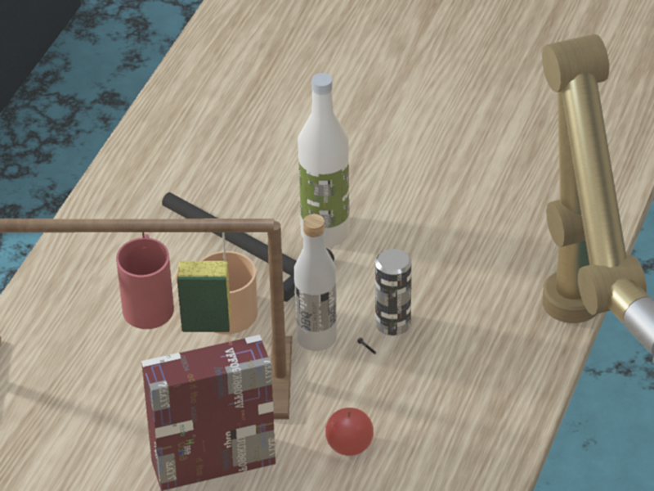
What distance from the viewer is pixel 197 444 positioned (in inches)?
124.23

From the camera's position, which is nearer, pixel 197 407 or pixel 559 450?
pixel 197 407

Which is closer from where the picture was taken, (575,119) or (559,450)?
(575,119)

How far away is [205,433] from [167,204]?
1.874 ft

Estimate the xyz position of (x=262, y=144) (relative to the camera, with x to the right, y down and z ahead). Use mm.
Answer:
(-104, -164, 3739)

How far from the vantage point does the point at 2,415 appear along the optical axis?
3.307 meters

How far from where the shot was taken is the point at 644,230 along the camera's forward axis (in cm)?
448.9

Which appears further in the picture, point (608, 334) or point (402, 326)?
point (608, 334)

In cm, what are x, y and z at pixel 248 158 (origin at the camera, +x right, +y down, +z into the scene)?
(-12.6, -14.0, 371.4)

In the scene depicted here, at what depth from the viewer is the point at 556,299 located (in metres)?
3.414

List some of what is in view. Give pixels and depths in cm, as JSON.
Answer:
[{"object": "mug", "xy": [145, 282], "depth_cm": 312.3}, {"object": "sponge", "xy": [203, 296], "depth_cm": 318.8}]

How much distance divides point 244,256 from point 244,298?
7.1 centimetres

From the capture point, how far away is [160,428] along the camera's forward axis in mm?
3112

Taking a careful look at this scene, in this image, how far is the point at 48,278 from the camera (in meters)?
3.515

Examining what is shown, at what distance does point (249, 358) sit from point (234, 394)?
5.4cm

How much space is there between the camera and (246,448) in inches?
125.61

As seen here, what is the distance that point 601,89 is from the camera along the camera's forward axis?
3828 mm

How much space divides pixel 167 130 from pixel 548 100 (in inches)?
24.85
